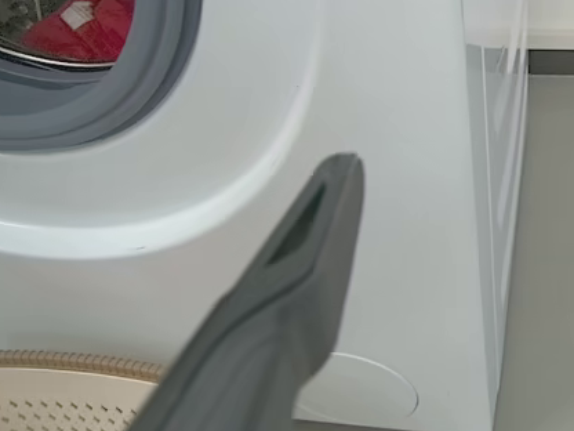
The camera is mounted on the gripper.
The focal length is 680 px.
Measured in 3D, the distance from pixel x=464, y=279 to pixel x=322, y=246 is 35.0 centimeters.
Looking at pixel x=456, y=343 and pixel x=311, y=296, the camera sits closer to pixel x=311, y=296.
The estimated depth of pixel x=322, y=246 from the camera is 9.4 centimeters.
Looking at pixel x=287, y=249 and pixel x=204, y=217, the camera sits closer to pixel x=287, y=249.
